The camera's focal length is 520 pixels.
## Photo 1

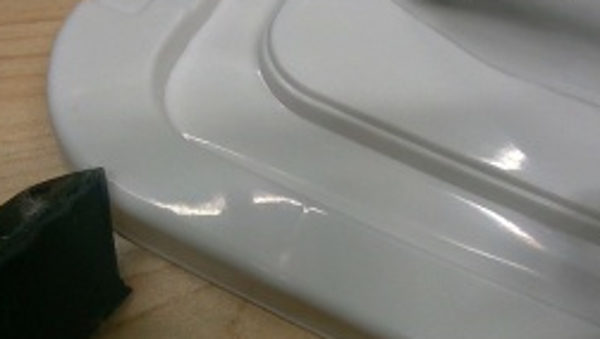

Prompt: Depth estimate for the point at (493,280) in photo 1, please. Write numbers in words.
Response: Nine centimetres

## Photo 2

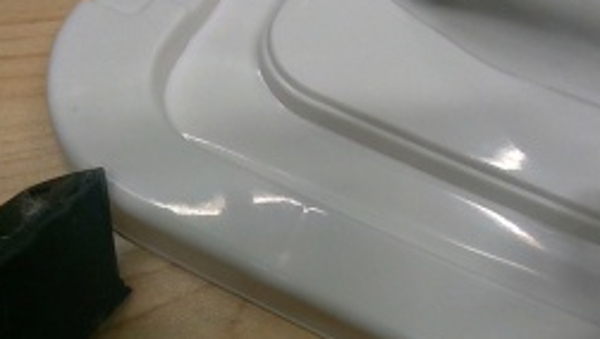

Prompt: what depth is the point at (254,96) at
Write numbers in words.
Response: Eleven centimetres

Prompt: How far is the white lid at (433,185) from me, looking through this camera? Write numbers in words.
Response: Eleven centimetres

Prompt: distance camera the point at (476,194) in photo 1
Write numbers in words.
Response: Eleven centimetres

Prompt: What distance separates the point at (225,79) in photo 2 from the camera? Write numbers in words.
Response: Twelve centimetres

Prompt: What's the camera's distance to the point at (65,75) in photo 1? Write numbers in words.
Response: Eleven centimetres

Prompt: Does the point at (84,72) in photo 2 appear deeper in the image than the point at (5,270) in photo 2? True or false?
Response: True

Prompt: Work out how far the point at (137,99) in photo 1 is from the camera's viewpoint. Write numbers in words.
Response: Eleven centimetres

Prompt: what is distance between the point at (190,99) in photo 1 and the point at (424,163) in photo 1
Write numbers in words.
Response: Five centimetres

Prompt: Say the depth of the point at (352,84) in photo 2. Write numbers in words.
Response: Eleven centimetres

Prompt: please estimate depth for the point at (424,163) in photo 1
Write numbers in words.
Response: Eleven centimetres

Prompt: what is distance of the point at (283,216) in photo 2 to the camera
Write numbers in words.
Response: Ten centimetres

